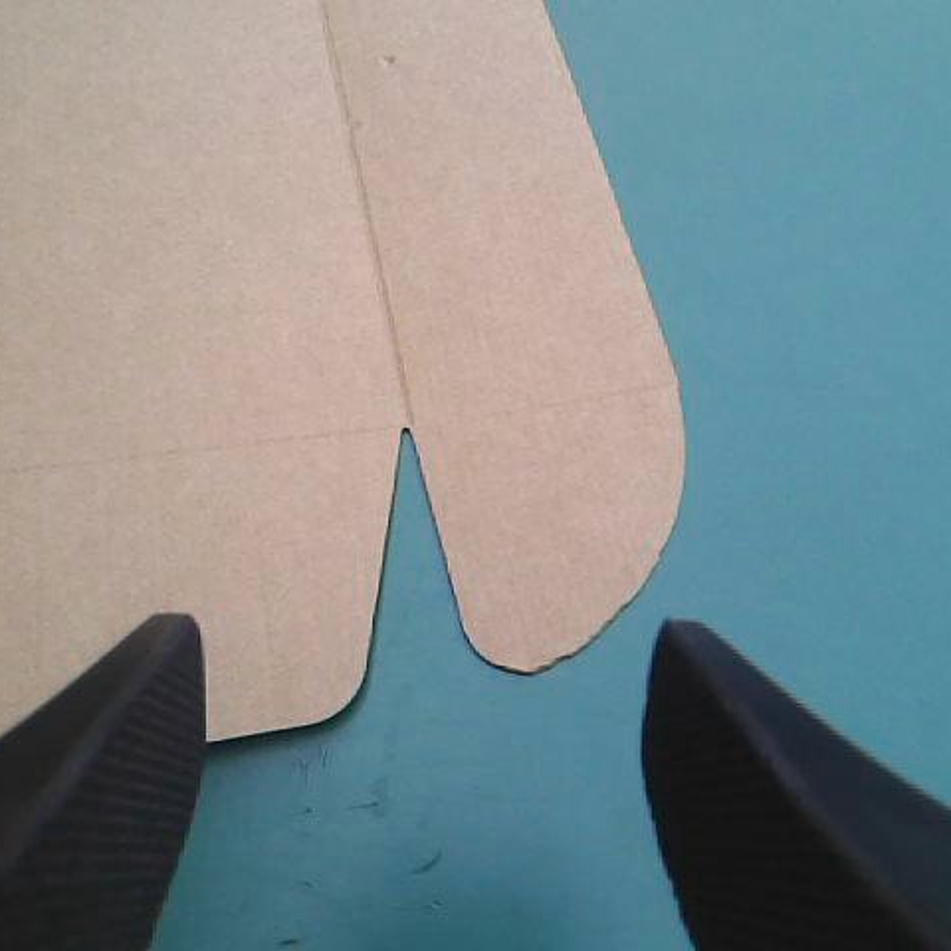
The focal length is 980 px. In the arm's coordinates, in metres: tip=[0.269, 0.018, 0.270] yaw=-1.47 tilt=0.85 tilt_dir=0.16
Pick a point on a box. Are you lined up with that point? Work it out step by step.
Box: pixel (121, 298)
Going straight down, the gripper lands at: (453, 839)
Error right in the picture ≈ -0.121 m
Error up in the picture ≈ 0.182 m
Picture right, in the arm's axes = (cos(yaw), sin(yaw)) = (cos(-1.47), sin(-1.47)) = (0.101, -0.995)
Picture up, in the arm's axes = (-sin(yaw), cos(yaw)) = (0.995, 0.101)
Move = error right × picture right + error up × picture up = -0.121 × (0.101, -0.995) + 0.182 × (0.995, 0.101) = (0.169, 0.139) m
Goal = tip + move = (0.269, 0.018) + (0.169, 0.139) = (0.438, 0.157) m
Distance to move = √(0.169² + 0.139²) = 0.219 m
Lined up (within 0.02 m)? 0.219 ≥ 0.02, so no
